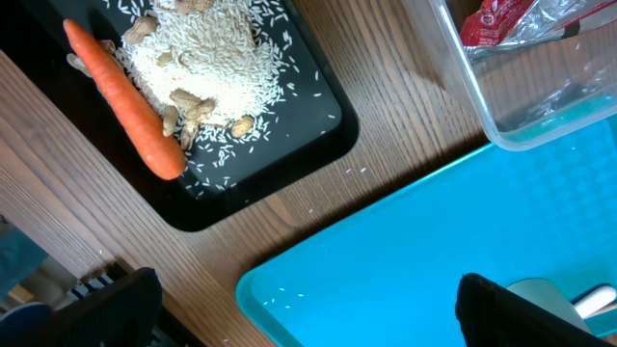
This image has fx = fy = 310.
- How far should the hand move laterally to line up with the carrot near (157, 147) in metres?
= left 0.124
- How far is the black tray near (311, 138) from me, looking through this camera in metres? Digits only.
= 0.278
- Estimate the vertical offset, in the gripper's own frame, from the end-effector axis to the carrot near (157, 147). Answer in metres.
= down 0.021
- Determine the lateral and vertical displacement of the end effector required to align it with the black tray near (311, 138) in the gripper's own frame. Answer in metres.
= right 0.002 / down 0.022
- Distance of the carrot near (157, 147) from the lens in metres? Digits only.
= 0.255
